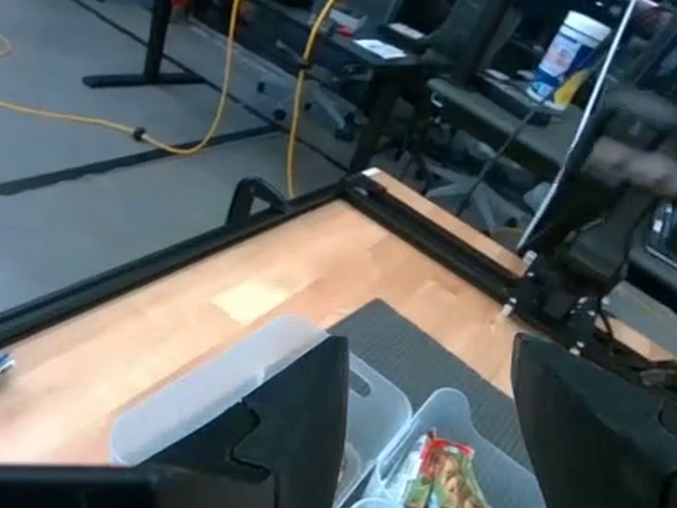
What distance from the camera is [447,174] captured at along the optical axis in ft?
10.517

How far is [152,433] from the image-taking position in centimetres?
36.9

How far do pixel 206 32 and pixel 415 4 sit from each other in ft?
5.240

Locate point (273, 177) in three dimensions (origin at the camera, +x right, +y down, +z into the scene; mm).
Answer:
(-306, -361, 2604)

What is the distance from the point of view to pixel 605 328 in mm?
779

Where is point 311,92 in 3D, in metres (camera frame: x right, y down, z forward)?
(-0.163, -1.012, 3.427)

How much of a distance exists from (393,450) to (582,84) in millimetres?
1137

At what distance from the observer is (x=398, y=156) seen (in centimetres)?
322.3

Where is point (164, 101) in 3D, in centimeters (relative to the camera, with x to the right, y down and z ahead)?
(-89.4, -79.0, 285.7)

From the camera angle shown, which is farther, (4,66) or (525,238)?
(4,66)

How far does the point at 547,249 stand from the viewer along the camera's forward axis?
1033mm

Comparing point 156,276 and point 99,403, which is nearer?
point 99,403

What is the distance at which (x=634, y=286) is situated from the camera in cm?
97.5

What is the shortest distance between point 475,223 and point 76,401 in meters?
2.645

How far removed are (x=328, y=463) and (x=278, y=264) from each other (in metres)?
0.585

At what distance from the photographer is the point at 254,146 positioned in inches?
111.03

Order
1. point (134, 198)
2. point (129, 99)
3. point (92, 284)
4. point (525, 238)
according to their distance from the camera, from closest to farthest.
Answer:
point (92, 284), point (525, 238), point (134, 198), point (129, 99)

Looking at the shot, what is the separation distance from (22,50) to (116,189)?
120.6 centimetres

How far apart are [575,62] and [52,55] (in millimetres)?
2587

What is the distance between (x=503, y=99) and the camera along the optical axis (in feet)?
3.705

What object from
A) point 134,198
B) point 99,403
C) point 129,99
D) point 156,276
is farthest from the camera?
point 129,99

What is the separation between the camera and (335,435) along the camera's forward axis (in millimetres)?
88

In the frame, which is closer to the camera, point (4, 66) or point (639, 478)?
point (639, 478)
